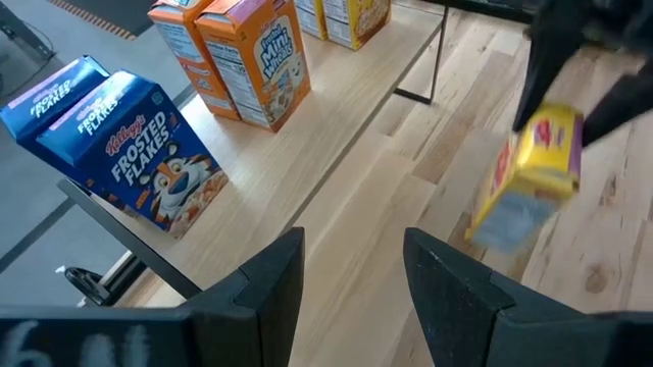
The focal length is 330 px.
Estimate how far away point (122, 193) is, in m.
0.225
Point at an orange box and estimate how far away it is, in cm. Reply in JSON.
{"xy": [200, 70], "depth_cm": 29.9}
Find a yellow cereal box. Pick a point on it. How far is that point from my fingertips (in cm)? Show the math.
Where the fingertips would meet: pixel (359, 244), depth ≈ 11.0 cm
Yellow cereal box: pixel (534, 177), depth ≈ 21.9 cm
Forward = object depth - fingertip depth = 21.9 - 11.0 = 10.9 cm
Right of the fingertips ≈ 12.7 cm
Down from the fingertips ≈ -2.5 cm
Distance = sqrt(forward^2 + right^2 + down^2) = sqrt(10.9^2 + 12.7^2 + (-2.5)^2) = 16.9 cm
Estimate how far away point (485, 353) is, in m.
0.061
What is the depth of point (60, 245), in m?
1.530
